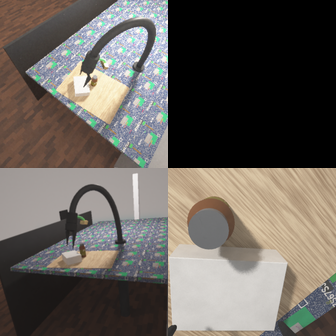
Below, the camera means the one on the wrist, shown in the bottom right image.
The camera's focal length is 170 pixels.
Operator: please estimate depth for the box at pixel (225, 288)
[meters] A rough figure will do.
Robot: 0.20 meters
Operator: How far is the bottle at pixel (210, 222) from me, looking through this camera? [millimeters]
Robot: 124 millimeters
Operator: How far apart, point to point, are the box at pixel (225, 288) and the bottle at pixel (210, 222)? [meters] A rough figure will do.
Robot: 0.10 meters
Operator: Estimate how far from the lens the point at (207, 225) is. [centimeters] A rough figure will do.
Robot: 12 centimeters
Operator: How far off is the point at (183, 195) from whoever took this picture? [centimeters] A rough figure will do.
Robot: 20 centimeters
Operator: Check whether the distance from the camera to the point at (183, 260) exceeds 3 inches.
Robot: yes
